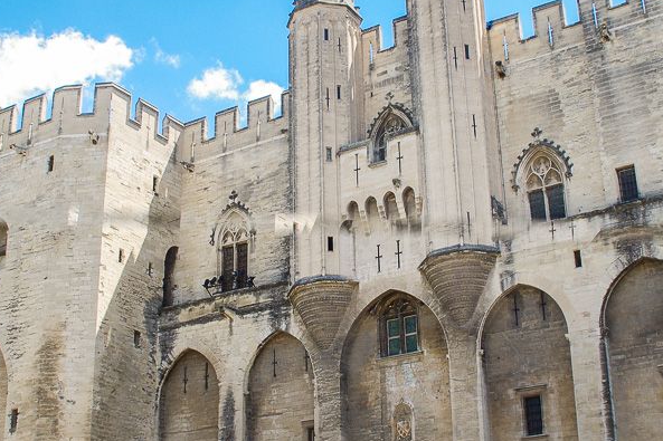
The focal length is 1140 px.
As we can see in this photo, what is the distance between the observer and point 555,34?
2674 centimetres

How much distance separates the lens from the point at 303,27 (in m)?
29.1

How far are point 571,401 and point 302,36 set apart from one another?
11.7m

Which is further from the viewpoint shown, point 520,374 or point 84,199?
point 84,199

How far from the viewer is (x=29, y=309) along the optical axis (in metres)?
28.2

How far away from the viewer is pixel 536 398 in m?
23.7

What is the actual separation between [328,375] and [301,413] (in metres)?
1.39

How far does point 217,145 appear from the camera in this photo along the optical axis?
3155cm

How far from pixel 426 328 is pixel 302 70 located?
25.2 ft

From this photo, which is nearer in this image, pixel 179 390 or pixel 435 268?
pixel 435 268

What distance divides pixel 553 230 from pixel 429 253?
105 inches

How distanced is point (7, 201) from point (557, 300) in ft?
49.6

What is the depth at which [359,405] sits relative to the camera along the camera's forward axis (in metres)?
25.6

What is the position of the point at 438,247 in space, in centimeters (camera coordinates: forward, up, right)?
(2467, -58, 232)

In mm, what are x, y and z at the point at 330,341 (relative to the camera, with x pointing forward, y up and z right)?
(25982, -2755, -28)

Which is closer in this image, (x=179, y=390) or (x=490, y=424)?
(x=490, y=424)

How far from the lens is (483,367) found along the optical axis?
2415 cm

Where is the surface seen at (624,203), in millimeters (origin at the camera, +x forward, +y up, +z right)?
(23405, 347, 6009)

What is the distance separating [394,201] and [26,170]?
34.4 ft

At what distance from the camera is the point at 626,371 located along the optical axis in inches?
892

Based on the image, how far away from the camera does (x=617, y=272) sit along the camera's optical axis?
22952mm
